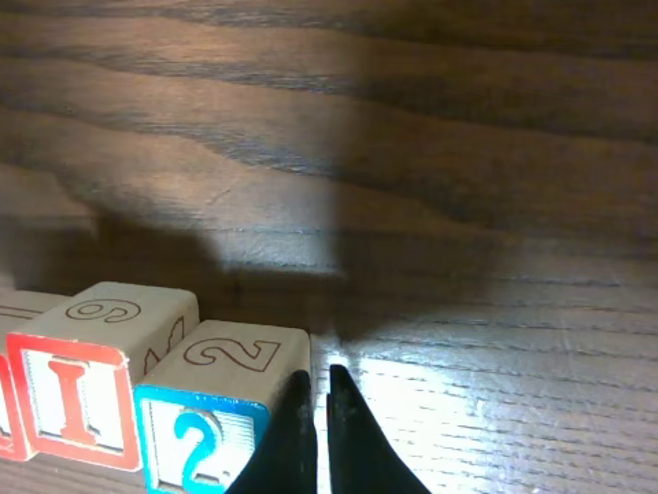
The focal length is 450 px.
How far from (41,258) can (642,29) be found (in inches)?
5.81

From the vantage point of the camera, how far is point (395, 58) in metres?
0.089

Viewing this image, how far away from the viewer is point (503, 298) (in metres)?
0.098

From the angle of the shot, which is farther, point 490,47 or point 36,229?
point 36,229

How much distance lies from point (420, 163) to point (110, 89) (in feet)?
0.243

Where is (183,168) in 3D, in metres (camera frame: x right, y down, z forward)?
(-0.035, -0.019, 0.104)

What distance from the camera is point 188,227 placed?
0.356 feet

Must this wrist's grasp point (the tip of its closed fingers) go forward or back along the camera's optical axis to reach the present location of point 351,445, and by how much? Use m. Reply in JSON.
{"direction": "back", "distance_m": 0.028}

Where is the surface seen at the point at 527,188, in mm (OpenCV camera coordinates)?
(39, -12, 91)

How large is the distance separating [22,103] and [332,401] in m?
0.106

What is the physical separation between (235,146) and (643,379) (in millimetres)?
101

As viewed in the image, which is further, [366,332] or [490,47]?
[366,332]

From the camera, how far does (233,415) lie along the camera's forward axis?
0.277 ft

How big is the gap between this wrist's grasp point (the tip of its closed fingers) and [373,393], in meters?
0.023

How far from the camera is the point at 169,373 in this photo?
0.298 ft

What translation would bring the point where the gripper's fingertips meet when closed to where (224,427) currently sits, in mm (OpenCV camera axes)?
(-15, 1, -9)

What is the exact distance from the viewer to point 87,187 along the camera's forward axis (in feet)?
0.365

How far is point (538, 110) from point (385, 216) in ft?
0.116

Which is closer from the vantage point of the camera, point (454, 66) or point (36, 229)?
point (454, 66)

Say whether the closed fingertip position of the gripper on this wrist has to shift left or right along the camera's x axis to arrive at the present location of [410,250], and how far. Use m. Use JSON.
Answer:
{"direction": "right", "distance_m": 0.023}

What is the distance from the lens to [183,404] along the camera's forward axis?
0.086 meters

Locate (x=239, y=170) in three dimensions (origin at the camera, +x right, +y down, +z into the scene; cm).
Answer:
(-2.1, -1.8, 10.2)

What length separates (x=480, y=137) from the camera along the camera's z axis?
90mm

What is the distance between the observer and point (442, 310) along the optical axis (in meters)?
0.101
